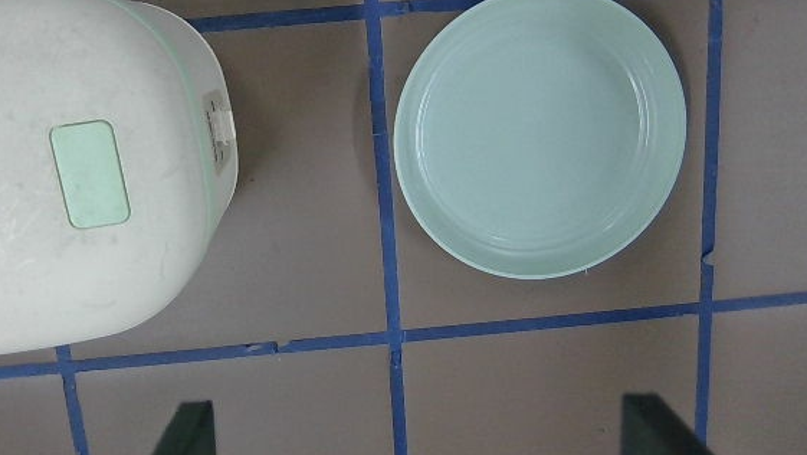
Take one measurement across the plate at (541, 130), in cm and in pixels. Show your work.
Physical size ≈ 20.0 cm
Edges: (394, 133), (685, 133)
Size in pixels = 685 - 394 = 291 px
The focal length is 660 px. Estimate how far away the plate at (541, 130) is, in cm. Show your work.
Distance = focal length · physical size / size in pixels = 660 · 20.0 / 291 = 45.4 cm
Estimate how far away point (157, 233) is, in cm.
29.0
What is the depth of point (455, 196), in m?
0.468
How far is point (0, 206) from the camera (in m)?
0.280
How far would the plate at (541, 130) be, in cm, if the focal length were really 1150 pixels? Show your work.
Distance = focal length · physical size / size in pixels = 1150 · 20.0 / 291 = 79.0 cm
